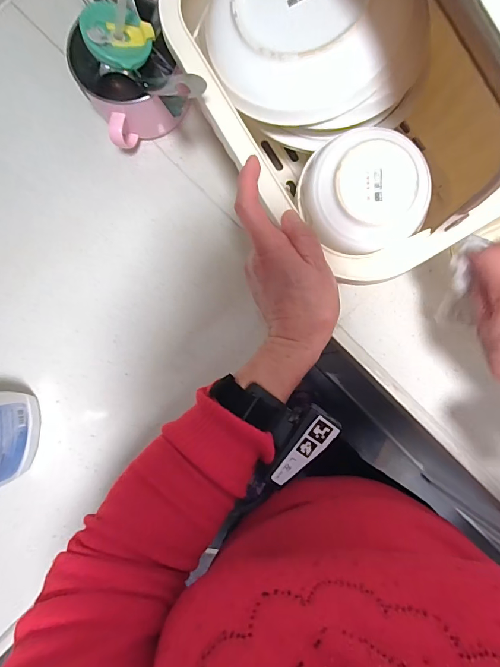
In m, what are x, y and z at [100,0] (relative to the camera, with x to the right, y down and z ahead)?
(-0.157, -0.349, 0.398)

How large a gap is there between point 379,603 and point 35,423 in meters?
0.40

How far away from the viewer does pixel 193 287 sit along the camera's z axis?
0.46 metres

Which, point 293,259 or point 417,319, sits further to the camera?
point 417,319

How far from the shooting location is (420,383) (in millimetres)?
431

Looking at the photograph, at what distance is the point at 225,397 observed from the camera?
27.3cm

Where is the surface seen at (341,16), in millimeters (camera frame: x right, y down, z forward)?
(71, -246, 292)

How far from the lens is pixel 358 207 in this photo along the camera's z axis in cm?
29.4

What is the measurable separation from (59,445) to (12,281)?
20.9 centimetres

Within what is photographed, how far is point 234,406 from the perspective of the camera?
0.876ft

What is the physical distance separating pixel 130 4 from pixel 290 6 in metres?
0.20

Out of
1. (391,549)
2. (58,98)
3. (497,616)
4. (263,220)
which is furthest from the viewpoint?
(58,98)

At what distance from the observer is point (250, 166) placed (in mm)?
288

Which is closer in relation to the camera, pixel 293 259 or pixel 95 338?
pixel 293 259

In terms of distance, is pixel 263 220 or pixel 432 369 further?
pixel 432 369

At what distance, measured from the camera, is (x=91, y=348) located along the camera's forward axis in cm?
45.5

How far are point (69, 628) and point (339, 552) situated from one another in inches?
6.14

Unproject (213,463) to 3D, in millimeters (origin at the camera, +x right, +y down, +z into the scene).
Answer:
(-25, 89, 257)

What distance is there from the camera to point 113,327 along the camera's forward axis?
45.6 cm

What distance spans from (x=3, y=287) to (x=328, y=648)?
0.49 meters

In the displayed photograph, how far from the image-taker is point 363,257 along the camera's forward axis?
0.31m

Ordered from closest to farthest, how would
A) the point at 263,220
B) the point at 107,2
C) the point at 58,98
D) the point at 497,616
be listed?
1. the point at 497,616
2. the point at 263,220
3. the point at 107,2
4. the point at 58,98

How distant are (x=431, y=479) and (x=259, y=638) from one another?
115.7 cm
